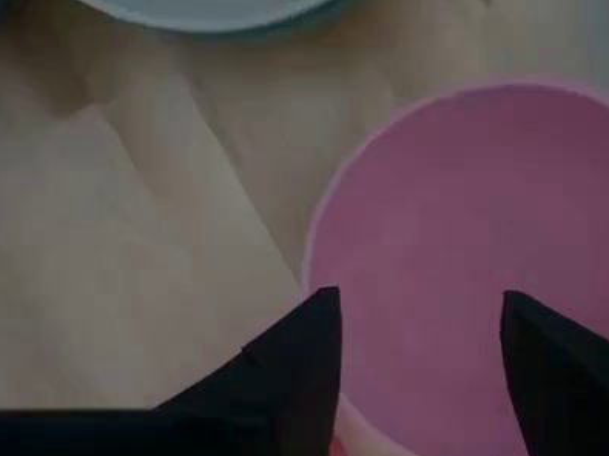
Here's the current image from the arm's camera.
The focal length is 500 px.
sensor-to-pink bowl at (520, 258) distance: 22.8 cm
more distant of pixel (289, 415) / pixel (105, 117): Pixel (105, 117)
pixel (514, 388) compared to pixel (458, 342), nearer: Pixel (514, 388)
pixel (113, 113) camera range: 25.7 cm
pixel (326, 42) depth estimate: 23.6 cm
